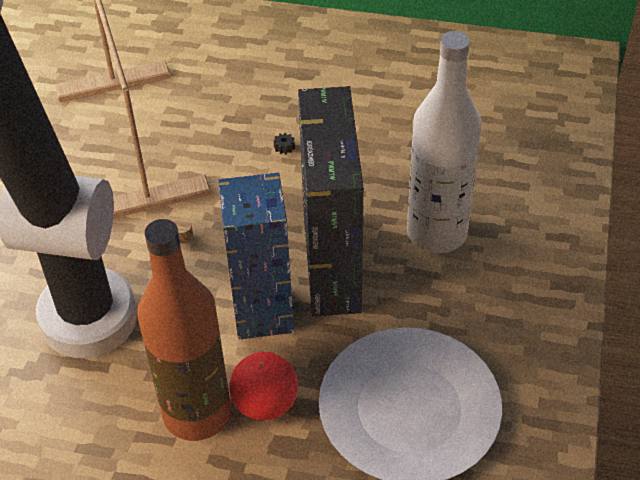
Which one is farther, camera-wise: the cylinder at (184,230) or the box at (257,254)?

The cylinder.

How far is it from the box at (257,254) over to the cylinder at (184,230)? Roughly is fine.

9 in.

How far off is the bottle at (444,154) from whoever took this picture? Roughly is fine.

48 in.

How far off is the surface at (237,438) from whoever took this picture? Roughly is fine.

46 in.

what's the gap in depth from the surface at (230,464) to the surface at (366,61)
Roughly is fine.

17 in.

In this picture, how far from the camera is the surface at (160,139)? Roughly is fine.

58 in.

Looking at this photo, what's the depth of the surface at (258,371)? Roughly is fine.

45 in.

